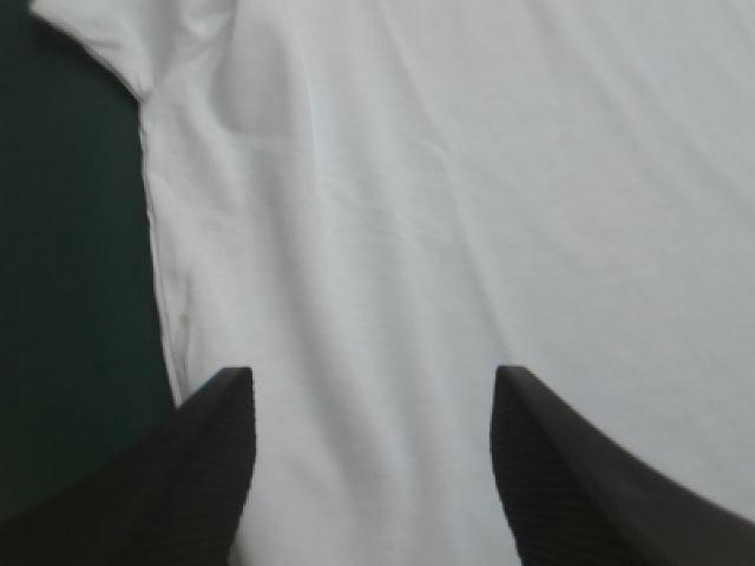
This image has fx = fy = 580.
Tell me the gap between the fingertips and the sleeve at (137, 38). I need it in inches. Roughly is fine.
around 9 in
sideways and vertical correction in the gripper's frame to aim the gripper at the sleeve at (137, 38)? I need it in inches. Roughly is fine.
4 in left; 3 in up
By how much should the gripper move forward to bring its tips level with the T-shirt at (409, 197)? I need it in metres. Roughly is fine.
around 0.17 m
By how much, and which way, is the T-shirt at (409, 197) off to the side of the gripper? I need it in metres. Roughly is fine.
0.02 m right
